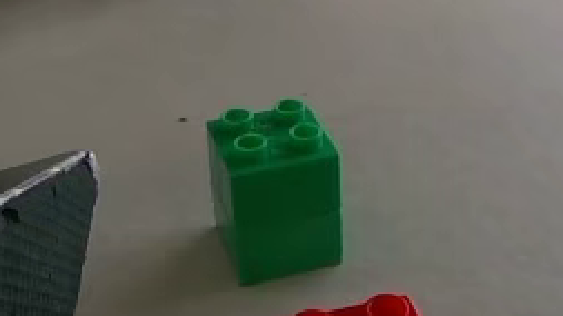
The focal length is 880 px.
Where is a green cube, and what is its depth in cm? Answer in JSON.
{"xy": [277, 176], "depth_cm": 23.6}
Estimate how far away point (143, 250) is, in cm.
26.2
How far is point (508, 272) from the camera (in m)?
0.245
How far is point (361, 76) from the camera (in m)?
0.350
